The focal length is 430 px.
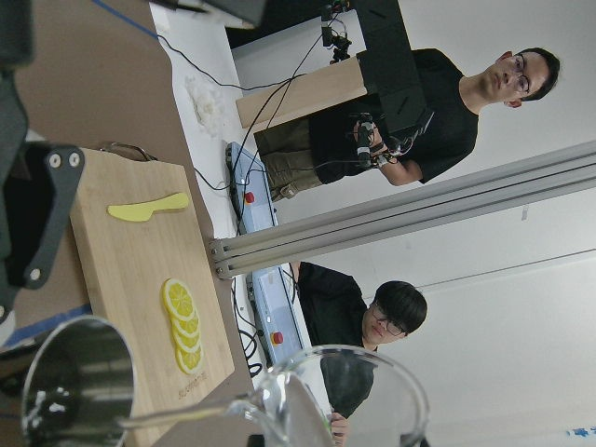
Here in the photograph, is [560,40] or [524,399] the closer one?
[560,40]

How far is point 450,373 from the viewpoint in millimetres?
2546

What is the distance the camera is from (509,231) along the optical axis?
2.391 meters

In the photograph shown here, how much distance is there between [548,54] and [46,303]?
1729mm

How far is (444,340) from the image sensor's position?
253.5 centimetres

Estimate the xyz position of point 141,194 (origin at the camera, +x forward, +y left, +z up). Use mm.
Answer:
(548, 201, 36)

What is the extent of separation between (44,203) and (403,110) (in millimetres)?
1175

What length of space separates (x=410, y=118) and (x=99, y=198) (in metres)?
0.957

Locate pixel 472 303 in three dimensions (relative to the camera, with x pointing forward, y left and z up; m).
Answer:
(2.473, -0.996, -0.465)

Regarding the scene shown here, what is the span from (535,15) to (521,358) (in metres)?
1.874

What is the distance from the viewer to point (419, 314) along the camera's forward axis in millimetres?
1592

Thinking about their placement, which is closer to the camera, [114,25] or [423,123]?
[114,25]

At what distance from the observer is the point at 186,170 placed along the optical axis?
0.709 meters

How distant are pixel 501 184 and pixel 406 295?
105.2cm

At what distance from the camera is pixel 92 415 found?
0.161 m

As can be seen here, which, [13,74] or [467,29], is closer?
[13,74]

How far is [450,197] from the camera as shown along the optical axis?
61.8 cm

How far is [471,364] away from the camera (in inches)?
98.88

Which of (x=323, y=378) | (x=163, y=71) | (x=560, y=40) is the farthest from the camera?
(x=560, y=40)

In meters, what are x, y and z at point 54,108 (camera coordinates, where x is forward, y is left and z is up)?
(0.469, 0.267, 0.124)

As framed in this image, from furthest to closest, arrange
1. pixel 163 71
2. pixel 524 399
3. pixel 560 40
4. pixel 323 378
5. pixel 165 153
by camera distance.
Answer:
pixel 524 399 → pixel 560 40 → pixel 163 71 → pixel 165 153 → pixel 323 378

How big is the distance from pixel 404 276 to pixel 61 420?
2.504 meters

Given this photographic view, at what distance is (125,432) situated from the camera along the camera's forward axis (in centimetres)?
16.1
